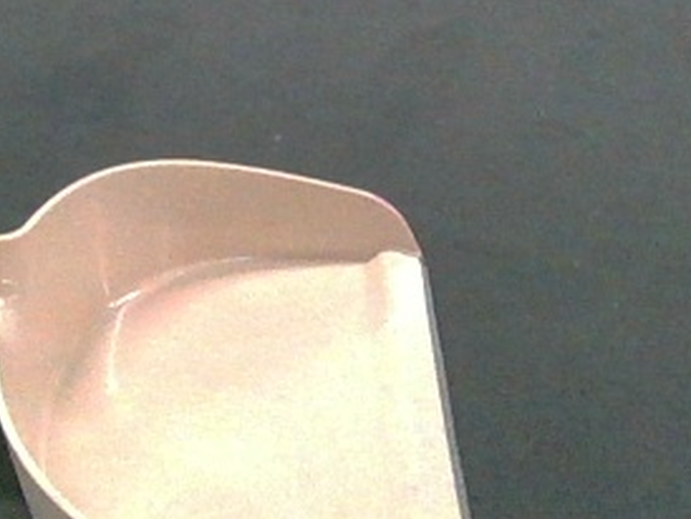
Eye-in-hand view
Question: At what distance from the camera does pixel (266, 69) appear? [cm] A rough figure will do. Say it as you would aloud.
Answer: Sixty-seven centimetres.

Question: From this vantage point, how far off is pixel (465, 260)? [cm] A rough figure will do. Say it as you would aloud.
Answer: Forty-nine centimetres.

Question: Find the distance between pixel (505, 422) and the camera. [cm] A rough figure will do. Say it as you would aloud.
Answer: Forty centimetres.

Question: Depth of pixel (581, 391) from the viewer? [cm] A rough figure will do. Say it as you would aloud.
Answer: Forty-two centimetres.

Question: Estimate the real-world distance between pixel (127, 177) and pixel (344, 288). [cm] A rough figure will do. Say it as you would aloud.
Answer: Eleven centimetres.

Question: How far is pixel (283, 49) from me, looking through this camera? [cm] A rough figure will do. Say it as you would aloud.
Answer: Seventy centimetres.

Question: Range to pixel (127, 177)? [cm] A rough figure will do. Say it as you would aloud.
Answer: Forty-two centimetres.

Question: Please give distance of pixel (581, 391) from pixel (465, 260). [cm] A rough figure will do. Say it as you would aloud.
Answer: Nine centimetres.

